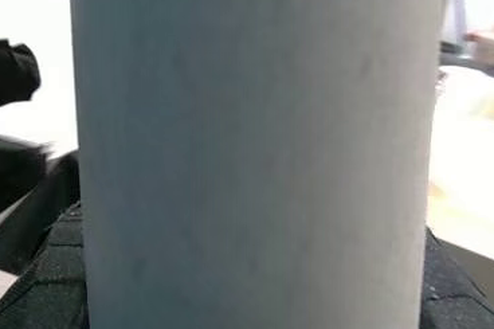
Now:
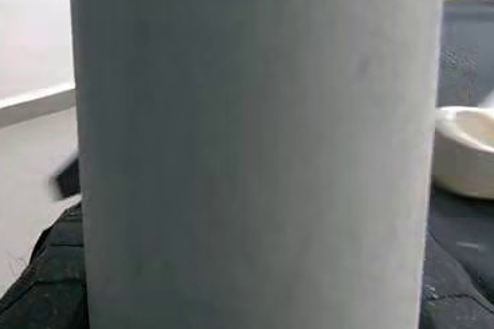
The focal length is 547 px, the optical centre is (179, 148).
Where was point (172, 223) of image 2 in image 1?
moved
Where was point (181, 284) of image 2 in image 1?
moved
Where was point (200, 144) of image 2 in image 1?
moved
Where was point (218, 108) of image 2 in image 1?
moved
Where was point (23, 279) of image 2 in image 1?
on the gripper
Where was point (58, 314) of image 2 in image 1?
on the gripper
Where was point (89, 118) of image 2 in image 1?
on the gripper
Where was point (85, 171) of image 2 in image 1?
on the gripper
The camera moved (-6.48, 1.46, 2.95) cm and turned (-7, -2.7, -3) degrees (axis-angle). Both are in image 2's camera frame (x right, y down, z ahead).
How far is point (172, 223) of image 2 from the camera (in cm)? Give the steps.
In image 1: it moved, so can't triangulate
Depth ≈ 5.4 cm
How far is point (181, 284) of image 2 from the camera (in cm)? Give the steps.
In image 1: it moved, so can't triangulate
Depth ≈ 5.4 cm
